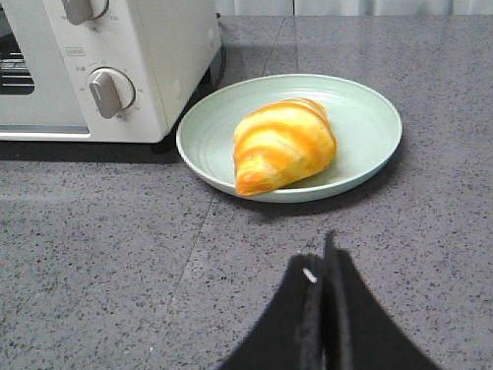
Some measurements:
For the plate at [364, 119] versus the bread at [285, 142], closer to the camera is the bread.
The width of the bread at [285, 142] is 7.8 cm.
